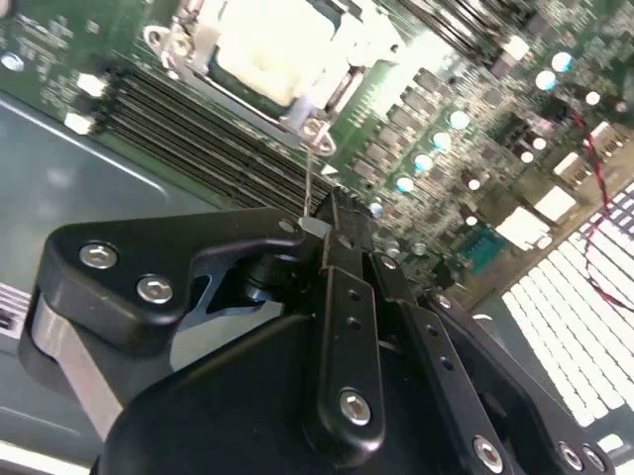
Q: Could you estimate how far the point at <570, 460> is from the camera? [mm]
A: 76 millimetres or so.
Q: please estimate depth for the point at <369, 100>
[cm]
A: 19.1 centimetres or so.
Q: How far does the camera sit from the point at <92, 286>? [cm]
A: The depth is 6.5 centimetres.
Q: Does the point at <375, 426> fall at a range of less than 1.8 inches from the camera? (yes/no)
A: No.
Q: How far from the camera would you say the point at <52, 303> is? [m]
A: 0.068 metres or so.
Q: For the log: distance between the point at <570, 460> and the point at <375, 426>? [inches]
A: 1.8 inches
